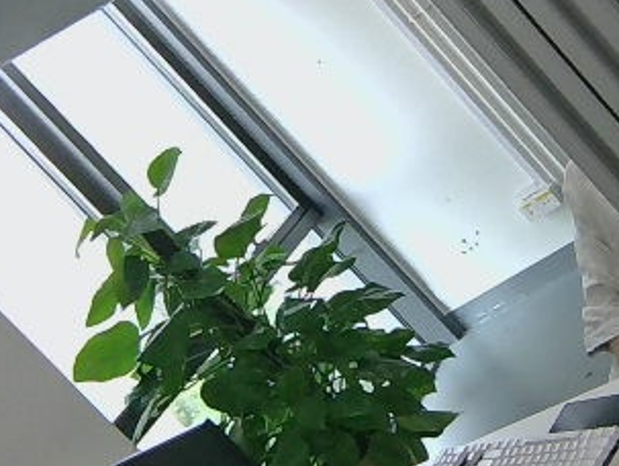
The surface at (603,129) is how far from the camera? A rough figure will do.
Roughly 41 cm

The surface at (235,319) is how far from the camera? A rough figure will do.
Roughly 321 cm

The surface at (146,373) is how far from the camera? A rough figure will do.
Roughly 323 cm

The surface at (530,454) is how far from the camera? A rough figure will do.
Roughly 135 cm

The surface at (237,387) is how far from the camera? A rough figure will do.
Roughly 311 cm

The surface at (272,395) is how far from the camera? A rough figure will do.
Roughly 311 cm

